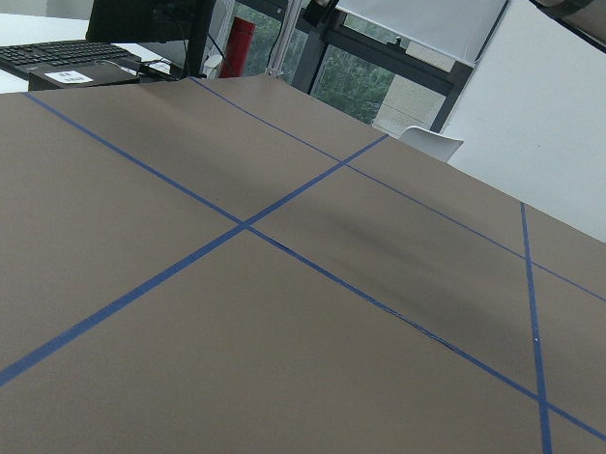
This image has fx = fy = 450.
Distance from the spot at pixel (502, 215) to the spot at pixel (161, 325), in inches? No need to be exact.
Best guess: 34 inches.
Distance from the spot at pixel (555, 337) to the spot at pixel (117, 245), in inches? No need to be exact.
Best guess: 23 inches.
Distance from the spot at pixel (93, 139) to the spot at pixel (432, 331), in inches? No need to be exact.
Best guess: 20 inches.
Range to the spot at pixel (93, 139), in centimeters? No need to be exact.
Its depth is about 62 centimeters.
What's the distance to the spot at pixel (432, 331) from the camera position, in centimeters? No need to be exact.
The depth is 53 centimeters.
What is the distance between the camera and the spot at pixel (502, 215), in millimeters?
1023 millimeters or so.
